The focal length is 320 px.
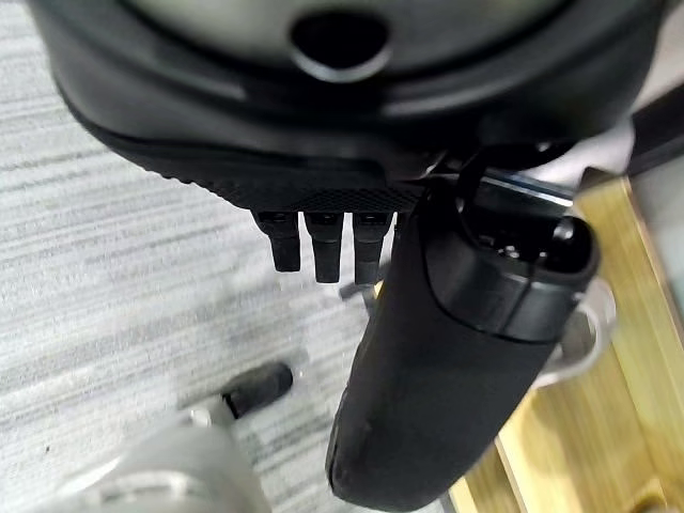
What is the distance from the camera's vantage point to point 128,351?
539 mm

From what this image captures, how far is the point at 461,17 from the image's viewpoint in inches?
1.54

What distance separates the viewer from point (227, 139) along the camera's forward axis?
52 mm

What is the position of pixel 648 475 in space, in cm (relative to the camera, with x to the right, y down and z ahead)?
(38.8, 27.2, 42.8)

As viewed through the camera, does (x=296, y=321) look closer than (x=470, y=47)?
No

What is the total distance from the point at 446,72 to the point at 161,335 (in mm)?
625

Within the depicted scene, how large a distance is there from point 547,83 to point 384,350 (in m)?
0.052

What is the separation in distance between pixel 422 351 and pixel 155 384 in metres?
0.618

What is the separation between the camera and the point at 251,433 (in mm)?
563

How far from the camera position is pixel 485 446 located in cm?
7.0

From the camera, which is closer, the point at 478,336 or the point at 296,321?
the point at 478,336

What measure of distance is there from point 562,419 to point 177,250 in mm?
619

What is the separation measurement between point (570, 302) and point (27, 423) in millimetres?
751

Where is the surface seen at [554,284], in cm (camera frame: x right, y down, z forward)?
(3.1, 0.2, 5.1)

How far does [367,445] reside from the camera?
77mm

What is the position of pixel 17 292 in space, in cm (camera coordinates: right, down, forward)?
(-54.1, 3.4, 51.2)

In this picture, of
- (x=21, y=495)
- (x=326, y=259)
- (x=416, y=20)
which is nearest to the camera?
(x=416, y=20)

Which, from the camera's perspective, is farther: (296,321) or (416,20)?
(296,321)

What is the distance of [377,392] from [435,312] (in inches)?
0.96

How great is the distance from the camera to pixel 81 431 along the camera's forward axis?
20.41 inches

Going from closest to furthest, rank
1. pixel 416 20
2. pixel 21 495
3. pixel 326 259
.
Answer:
1. pixel 416 20
2. pixel 326 259
3. pixel 21 495

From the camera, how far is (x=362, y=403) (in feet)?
0.242

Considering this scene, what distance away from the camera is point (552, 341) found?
0.186 feet
